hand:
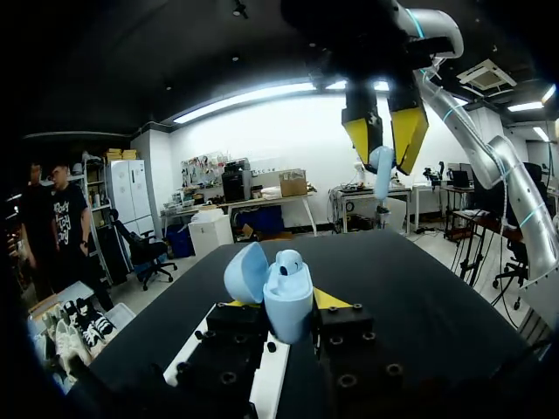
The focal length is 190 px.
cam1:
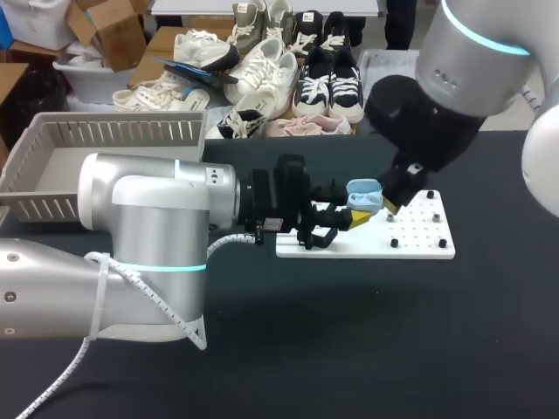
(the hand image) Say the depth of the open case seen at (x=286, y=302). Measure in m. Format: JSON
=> {"answer_m": 0.07}
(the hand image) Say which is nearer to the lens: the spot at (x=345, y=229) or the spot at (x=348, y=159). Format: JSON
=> {"answer": "spot at (x=345, y=229)"}
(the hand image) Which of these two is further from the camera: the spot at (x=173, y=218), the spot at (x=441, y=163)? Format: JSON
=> {"answer": "spot at (x=173, y=218)"}
